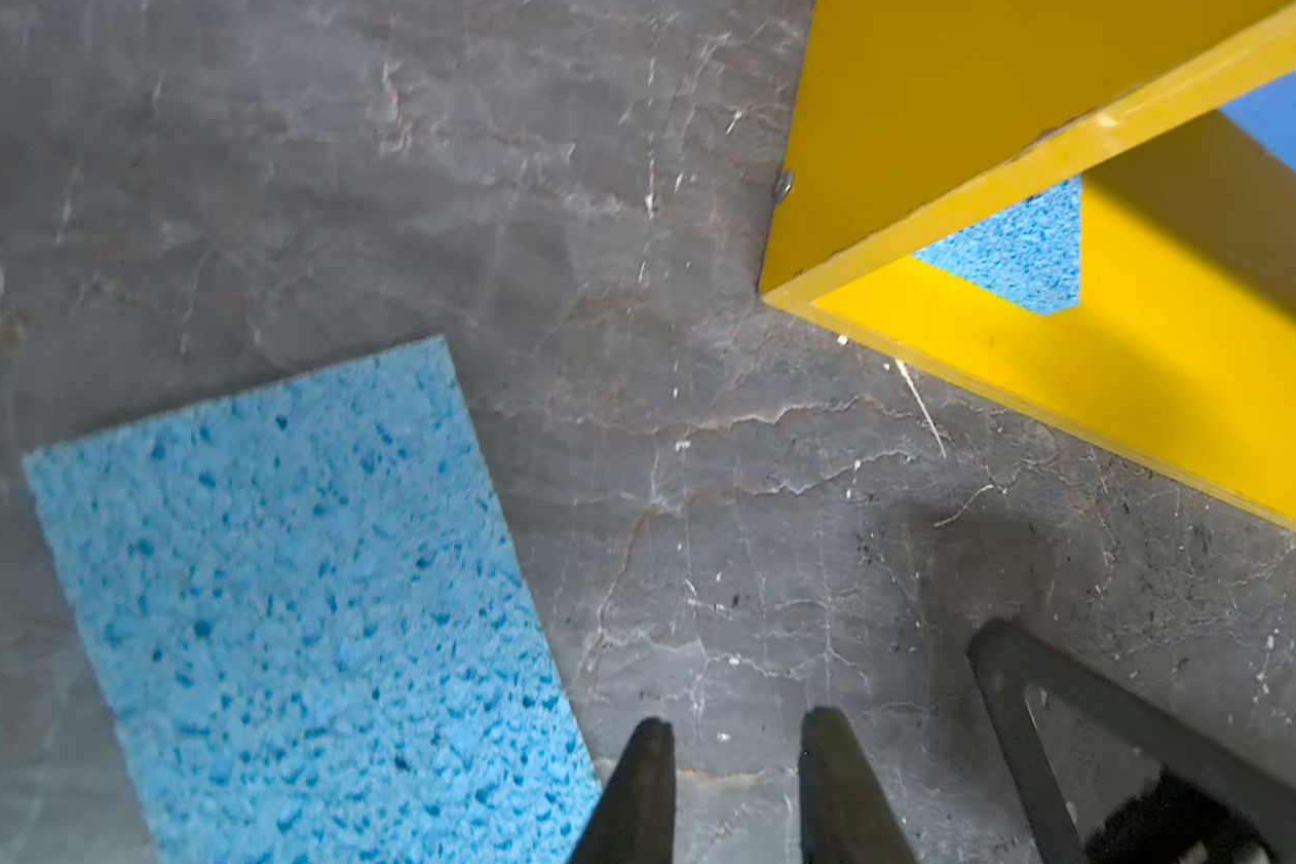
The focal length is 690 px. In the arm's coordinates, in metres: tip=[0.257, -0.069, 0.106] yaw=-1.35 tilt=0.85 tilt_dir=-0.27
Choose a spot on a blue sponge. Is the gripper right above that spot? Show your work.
Blue sponge: pixel (279, 537)
Going straight down, the gripper lands at: (563, 671)
Error right in the image ≈ -0.064 m
Error up in the image ≈ 0.030 m
Image right, in the arm's axes = (cos(yaw), sin(yaw)) = (cos(-1.35), sin(-1.35)) = (0.219, -0.976)
Image up, in the arm's axes = (-sin(yaw), cos(yaw)) = (0.976, 0.219)
Move = error right × image right + error up × image up = -0.064 × (0.219, -0.976) + 0.030 × (0.976, 0.219) = (0.015, 0.069) m
Goal = tip + move = (0.257, -0.069) + (0.015, 0.069) = (0.272, 0.000) m
Length of the move = √(0.015² + 0.069²) = 0.071 m
Lined up (within 0.02 m)? 0.071 ≥ 0.02, so no
